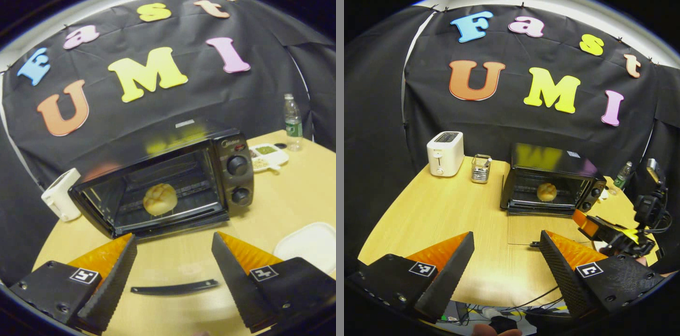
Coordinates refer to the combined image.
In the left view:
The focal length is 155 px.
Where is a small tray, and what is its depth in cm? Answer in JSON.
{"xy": [267, 155], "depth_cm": 43.8}
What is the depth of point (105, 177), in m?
0.25
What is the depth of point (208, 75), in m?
0.61
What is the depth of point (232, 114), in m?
0.69
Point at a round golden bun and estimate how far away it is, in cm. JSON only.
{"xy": [160, 199], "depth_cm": 35.7}
